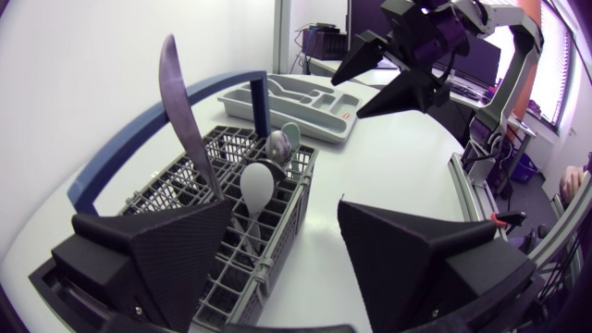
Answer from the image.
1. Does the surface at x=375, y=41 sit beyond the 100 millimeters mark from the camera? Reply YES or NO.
YES
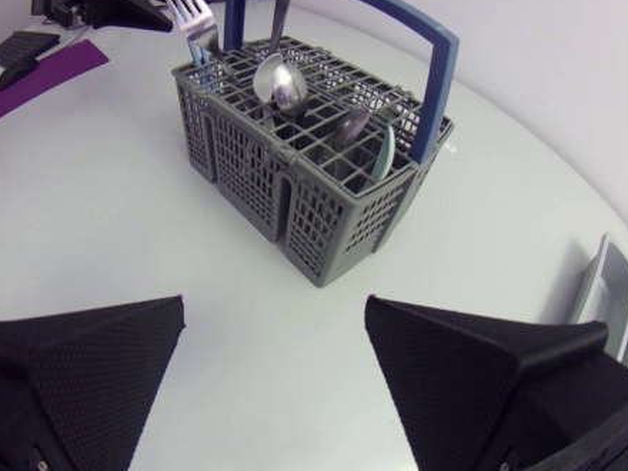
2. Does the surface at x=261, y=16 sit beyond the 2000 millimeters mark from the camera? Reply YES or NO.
NO
